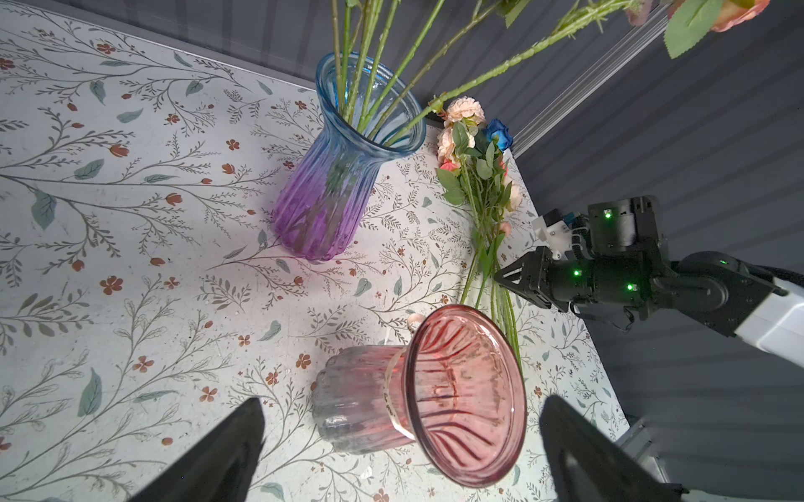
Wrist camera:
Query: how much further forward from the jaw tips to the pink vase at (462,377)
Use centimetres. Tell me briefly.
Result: Something like 10.2 centimetres.
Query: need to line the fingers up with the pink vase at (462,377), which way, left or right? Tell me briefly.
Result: Should be right.
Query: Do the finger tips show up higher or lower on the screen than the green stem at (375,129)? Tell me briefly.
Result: The finger tips are lower in the photo.
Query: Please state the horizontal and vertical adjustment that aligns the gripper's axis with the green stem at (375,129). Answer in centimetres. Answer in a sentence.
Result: Shift 2.2 centimetres to the left and 6.4 centimetres up.
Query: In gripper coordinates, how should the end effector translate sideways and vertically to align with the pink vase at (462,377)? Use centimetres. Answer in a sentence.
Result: The alignment correction needed for the pink vase at (462,377) in the gripper's frame is 5.1 centimetres to the right and 10.3 centimetres down.
